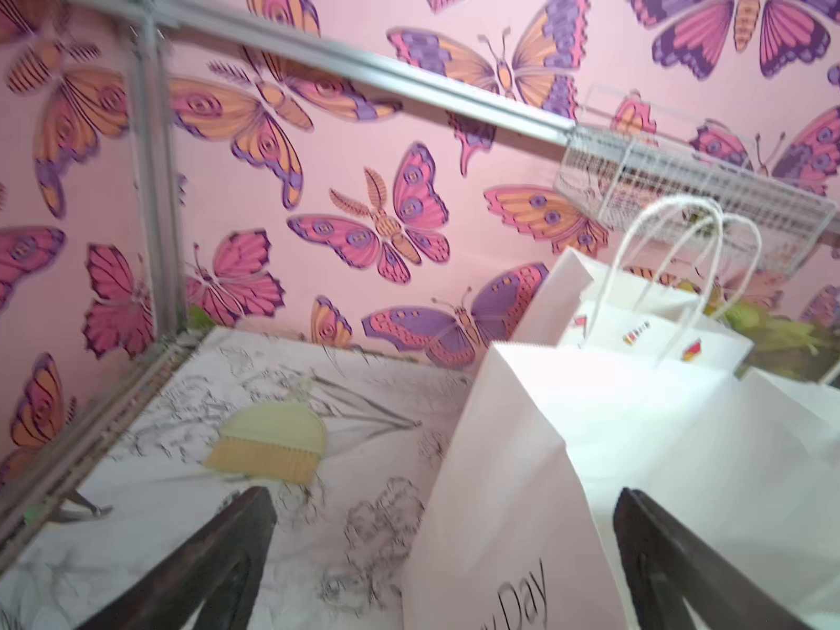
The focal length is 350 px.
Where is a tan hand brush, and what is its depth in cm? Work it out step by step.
Location: (272, 437)
Opposite edges: (220, 431), (326, 448)
Apparent size = √((326 − 220)² + (448 − 431)²) = 107 px
Physical size ≈ 12.3 cm
Depth = focal length × physical size / apparent size = 350 × 12.3 / 107 = 40.2 cm
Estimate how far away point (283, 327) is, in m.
0.610
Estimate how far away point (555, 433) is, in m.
0.172
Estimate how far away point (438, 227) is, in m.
0.553
